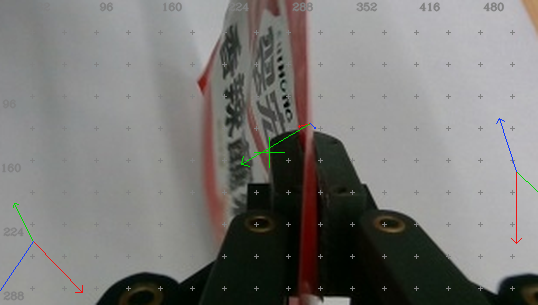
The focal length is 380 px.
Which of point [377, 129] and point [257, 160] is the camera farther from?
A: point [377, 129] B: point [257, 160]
A
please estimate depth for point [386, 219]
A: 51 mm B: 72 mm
B
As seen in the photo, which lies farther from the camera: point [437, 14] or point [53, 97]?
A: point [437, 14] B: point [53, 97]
A
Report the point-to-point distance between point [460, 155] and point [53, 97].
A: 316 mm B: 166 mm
A
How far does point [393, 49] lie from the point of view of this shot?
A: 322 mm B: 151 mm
A
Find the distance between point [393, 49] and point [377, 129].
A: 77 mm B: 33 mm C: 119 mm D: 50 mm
A
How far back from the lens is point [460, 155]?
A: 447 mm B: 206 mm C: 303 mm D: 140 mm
C
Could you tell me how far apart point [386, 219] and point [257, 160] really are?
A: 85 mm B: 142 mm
A
